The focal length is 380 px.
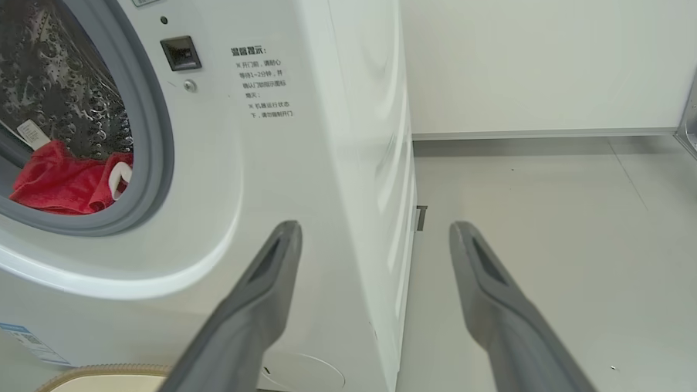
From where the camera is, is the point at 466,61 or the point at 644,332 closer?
the point at 644,332

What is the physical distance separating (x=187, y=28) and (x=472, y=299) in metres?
0.258

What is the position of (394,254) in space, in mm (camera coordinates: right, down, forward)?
(61, 81, 527)

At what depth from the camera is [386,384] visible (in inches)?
18.48

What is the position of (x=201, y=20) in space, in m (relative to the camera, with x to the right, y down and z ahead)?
(-0.091, -0.108, 0.241)

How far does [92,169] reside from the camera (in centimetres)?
45.8

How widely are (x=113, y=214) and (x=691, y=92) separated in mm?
1086

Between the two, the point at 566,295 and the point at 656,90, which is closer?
the point at 566,295

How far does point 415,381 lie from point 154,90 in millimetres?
504

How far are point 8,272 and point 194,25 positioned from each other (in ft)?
1.403

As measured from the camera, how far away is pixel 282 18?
23.0 cm

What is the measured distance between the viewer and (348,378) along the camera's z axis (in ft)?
1.550

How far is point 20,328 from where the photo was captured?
55.5 centimetres

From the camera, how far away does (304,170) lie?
288 millimetres

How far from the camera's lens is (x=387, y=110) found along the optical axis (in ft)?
1.648

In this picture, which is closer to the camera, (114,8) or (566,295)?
(114,8)

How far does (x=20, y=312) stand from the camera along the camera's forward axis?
519 millimetres

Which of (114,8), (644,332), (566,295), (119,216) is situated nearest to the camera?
(114,8)

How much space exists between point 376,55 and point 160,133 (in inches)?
9.50

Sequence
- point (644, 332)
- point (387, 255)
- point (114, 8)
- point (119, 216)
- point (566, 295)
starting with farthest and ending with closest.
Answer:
point (566, 295) > point (644, 332) > point (387, 255) > point (119, 216) > point (114, 8)

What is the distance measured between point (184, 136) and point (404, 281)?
0.432 meters

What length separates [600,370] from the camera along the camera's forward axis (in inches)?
20.25

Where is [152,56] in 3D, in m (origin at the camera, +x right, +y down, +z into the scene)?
(-0.141, -0.099, 0.277)
